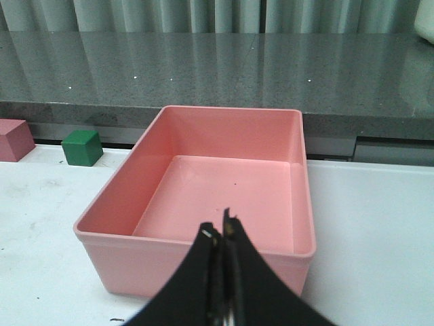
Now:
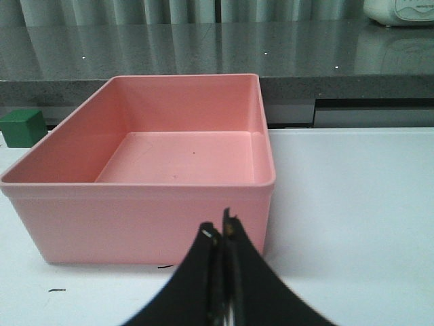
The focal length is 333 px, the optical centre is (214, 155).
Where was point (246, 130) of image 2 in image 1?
[286, 161]
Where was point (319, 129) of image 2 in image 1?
[359, 163]
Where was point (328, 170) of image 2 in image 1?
[365, 213]
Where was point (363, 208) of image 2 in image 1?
[398, 261]
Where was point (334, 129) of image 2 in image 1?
[374, 165]
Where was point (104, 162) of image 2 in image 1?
[153, 190]
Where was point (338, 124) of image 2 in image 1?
[378, 160]
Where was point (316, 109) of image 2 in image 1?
[357, 143]
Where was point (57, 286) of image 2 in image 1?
[117, 316]
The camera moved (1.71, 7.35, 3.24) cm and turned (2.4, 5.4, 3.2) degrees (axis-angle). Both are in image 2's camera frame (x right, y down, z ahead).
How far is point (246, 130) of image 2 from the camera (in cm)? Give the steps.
In image 1: (286, 161)
Lens distortion: small
Without the rotation = (286, 161) rotated by (-2.4, -5.4, -3.2) degrees = (254, 172)
Shift in y = 172 - 130 = 42 px
Pixels from centre = 172 - 155 = 17 px
Depth = (focal length * move down - pixels from centre * move ahead) / shift = (333 * 7.35 - 17 * 3.24) / 42 = (2447.55 - 55.08) / 42 = 2392.47 / 42 = 57.0 cm
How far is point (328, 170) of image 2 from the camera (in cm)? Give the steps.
In image 1: (365, 213)
Lens distortion: small
Without the rotation = (365, 213) rotated by (-2.4, -5.4, -3.2) degrees = (333, 218)
Shift in y = 218 - 170 = 48 px
Pixels from centre = 218 - 155 = 63 px
Depth = (focal length * move down - pixels from centre * move ahead) / shift = (333 * 7.35 - 63 * 3.24) / 48 = (2447.55 - 204.12) / 48 = 2243.43 / 48 = 46.7 cm
